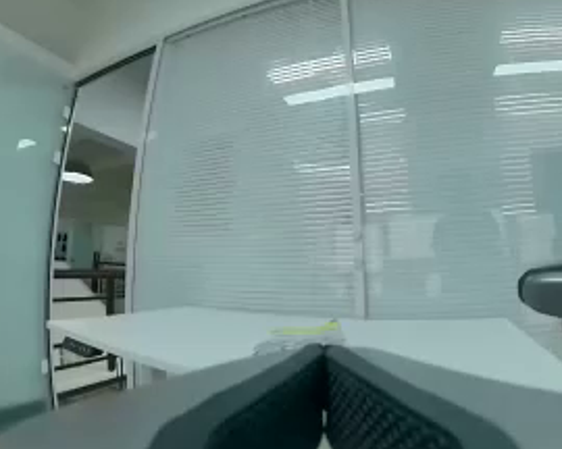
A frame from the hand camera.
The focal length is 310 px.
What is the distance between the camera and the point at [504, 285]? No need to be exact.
835 mm
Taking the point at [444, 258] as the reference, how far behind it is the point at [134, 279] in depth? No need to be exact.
550 mm
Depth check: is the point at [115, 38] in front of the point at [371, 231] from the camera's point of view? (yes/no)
no
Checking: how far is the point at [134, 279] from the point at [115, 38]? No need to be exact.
1532 mm
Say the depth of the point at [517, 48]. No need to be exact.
826 mm
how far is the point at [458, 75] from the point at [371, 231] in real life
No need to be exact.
643 mm
